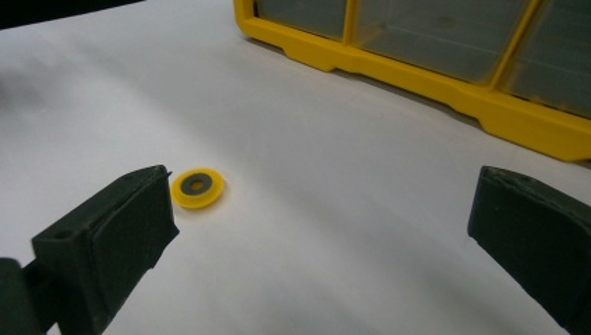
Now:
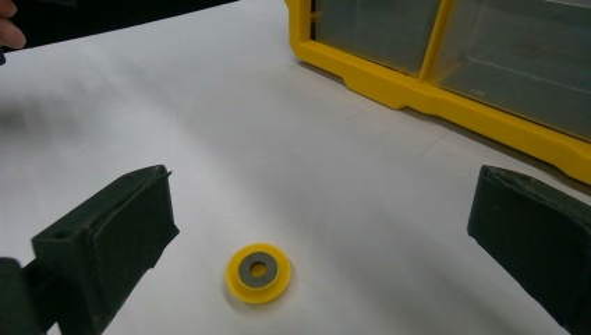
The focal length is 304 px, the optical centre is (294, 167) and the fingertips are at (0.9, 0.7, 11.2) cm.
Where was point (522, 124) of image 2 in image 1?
[421, 72]
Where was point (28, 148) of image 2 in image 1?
out of view
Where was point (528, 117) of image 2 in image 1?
[426, 66]
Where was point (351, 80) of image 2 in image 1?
[290, 49]
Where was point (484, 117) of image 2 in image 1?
[394, 70]
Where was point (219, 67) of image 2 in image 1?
[171, 44]
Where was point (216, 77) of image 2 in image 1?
[168, 52]
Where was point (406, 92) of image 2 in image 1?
[333, 55]
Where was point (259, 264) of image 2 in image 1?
[198, 181]
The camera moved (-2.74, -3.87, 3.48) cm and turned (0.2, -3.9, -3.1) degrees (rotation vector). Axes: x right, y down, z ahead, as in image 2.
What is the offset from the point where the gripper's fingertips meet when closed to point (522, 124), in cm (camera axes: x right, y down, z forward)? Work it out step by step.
Match in image 1: (421, 72)
Lens distortion: small
With the camera's turn undone = (421, 72) rotated by (-0.2, 3.9, 3.1) degrees = (451, 78)
Shift in x = 451 - 522 = -71 px
Pixels from centre = 451 - 294 = 157 px
Depth = (focal length * move right - pixels from centre * move ahead) / shift = (304 * (-2.74) - 157 * 3.48) / (-71) = (-832.96 - 546.36) / (-71) = -1379.32 / (-71) = 19.4 cm
Right of the camera = (x - centre x) * depth / focal length = (522 - 294) * 19.4 / 304 = 14.5 cm
Down from the camera = (y - centre y) * depth / focal length = (124 - 167) * 19.4 / 304 = -2.7 cm
Offset = (right, down, depth) - fingertips = (14.5, -2.7, 19.4) - (0.9, 0.7, 11.2) = (13.6, -3.4, 8.2) cm
Between the fingers? no
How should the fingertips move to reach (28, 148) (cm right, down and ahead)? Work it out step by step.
Match in image 1: out of view, so can't triangulate
Depth: about 21.0 cm
Right of the camera: about -18.6 cm
Down from the camera: about -1.3 cm
Offset = (right, down, depth) - fingertips = (-18.6, -1.3, 21.0) - (0.9, 0.7, 11.2) = (-19.5, -2.0, 9.8) cm
Between the fingers? no
